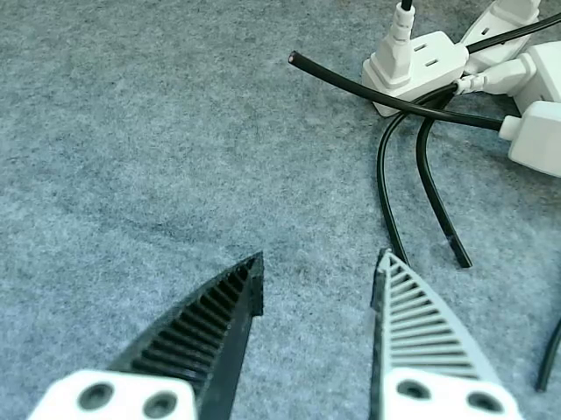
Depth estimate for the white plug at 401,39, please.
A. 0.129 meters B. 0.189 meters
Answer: B
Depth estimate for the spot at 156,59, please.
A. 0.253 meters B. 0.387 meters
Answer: A
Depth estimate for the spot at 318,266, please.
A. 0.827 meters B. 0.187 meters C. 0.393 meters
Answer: B
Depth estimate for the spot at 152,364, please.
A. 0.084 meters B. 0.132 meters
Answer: A
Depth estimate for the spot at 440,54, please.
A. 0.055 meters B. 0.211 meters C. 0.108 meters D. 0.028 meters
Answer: B
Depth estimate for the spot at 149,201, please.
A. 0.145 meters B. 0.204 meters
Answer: B
